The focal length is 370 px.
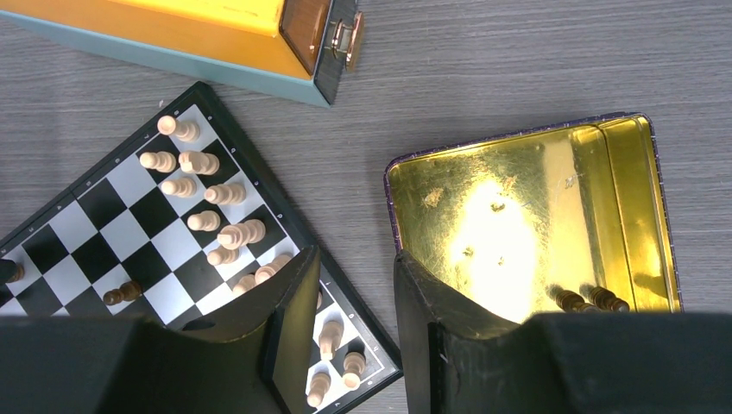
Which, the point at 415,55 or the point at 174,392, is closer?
the point at 174,392

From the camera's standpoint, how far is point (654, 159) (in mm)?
230

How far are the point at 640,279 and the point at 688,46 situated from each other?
0.584 ft

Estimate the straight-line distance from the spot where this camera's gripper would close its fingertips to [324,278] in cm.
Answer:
14.6

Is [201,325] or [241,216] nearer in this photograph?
[201,325]

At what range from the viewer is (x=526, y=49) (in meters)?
0.285

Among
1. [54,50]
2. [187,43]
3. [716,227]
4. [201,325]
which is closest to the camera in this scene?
[201,325]

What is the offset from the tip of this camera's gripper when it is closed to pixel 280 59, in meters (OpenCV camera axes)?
(-0.039, -0.097, 0.043)

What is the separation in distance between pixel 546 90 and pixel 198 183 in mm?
280

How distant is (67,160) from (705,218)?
20.42 inches

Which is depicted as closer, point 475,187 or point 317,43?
point 317,43

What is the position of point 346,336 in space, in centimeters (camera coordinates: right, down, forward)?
(-1.2, 9.8, 29.1)

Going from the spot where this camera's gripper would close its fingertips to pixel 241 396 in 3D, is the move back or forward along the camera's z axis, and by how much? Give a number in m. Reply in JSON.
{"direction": "back", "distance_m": 0.091}

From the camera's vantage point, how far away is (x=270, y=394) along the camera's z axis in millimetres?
70

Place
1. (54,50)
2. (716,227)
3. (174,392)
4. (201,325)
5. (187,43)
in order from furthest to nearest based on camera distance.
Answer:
(54,50), (716,227), (187,43), (201,325), (174,392)

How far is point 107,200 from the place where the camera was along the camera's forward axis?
0.301m

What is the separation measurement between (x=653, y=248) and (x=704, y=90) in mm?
132

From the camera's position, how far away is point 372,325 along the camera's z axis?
29.1cm

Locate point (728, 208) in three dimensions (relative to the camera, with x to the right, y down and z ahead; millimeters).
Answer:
(277, -3, 278)

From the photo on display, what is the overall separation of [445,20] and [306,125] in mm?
137

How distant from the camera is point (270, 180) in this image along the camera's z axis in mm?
291

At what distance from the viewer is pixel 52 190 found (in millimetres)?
321

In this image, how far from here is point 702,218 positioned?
0.919ft

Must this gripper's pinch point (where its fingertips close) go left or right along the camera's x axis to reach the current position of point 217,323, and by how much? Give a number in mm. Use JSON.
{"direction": "left", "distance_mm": 26}

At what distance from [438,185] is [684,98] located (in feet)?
0.637

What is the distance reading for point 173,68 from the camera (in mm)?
285

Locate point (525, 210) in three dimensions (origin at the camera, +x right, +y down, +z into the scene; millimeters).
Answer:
(127, -1, 289)
